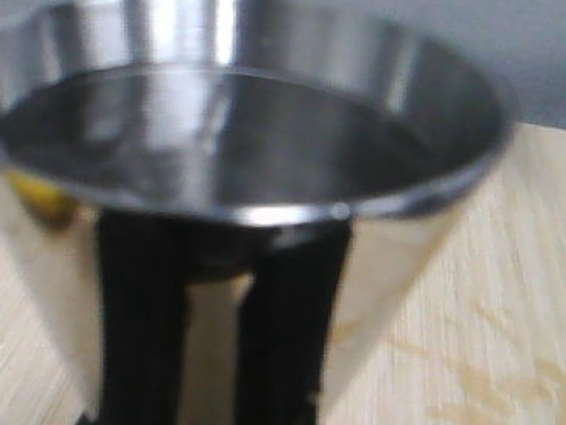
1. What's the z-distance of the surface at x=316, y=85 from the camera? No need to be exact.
11 centimetres
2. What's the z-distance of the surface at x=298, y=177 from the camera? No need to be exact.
11 centimetres
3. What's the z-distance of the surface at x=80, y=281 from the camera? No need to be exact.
6 centimetres
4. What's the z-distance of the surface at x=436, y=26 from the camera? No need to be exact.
52 centimetres
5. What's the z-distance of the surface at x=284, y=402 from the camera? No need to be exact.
7 centimetres
